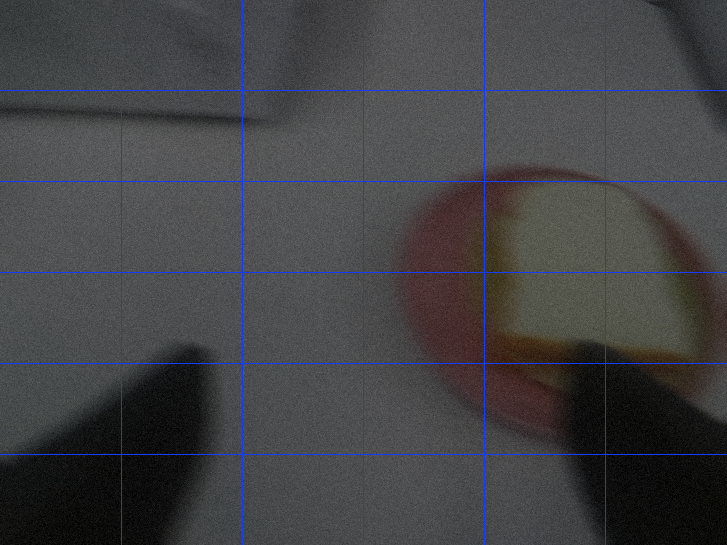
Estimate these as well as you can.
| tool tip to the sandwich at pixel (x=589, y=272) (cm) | 28.8 |
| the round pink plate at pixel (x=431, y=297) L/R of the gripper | right |
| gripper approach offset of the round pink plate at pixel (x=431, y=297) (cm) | 27.6 |
